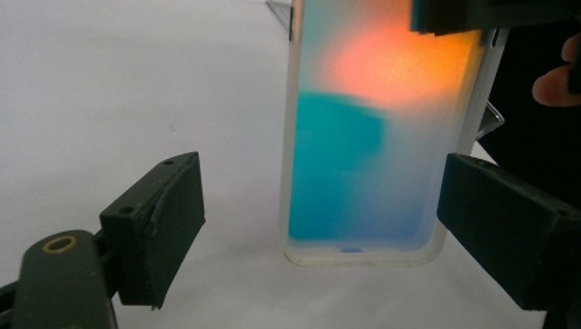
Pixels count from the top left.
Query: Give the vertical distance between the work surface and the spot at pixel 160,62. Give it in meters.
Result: 0.000 meters
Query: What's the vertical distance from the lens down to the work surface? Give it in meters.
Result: 0.146 meters
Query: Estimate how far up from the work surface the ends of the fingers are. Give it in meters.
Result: 0.072 meters
